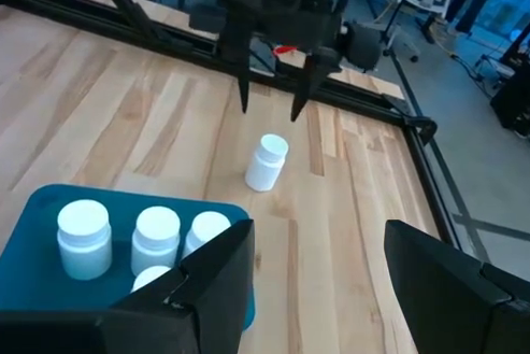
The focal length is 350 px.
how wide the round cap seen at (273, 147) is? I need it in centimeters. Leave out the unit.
3.4
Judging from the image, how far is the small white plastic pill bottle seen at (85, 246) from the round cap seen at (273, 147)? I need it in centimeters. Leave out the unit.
22.5
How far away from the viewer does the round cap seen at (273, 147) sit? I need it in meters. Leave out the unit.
0.428
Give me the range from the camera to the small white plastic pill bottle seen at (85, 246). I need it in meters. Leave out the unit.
0.284
